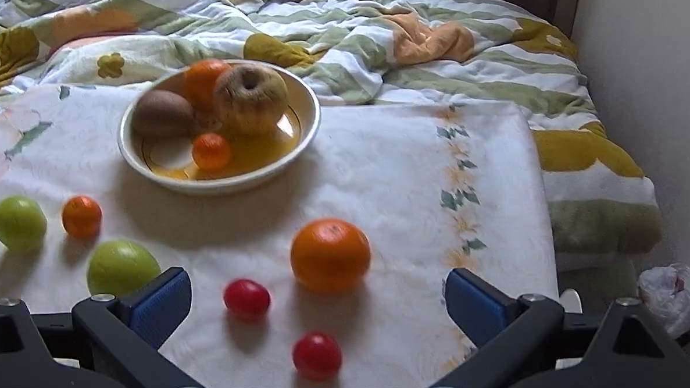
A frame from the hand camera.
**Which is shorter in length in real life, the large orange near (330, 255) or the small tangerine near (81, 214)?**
small tangerine

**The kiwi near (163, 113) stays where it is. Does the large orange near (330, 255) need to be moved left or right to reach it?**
left

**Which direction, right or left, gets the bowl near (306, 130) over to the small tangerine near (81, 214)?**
left

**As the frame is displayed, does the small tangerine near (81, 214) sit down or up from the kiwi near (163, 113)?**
down

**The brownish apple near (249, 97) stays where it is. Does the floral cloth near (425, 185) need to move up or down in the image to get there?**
up

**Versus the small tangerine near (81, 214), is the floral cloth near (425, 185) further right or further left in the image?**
right

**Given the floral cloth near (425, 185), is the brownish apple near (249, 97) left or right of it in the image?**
left

